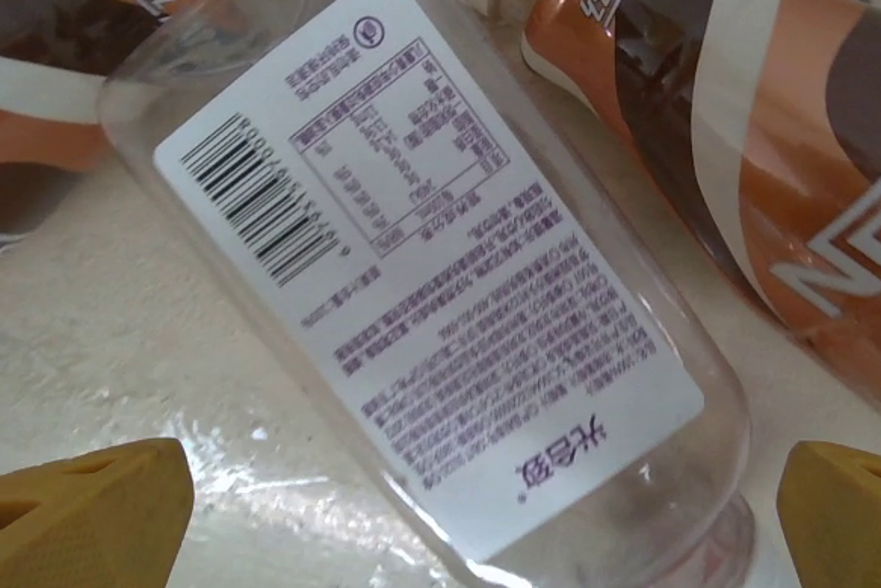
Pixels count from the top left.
Starting from the current fingertip position, how should the arm move in the gripper frame to reach the white printed label seen at 440,287?
Answer: 0.8 cm left, 2.1 cm up, 2.0 cm forward
Starting from the current fingertip position, how should the arm move in the gripper frame to reach the brown bottle seen at 786,183?
Answer: 4.6 cm right, 4.1 cm up, 1.8 cm forward
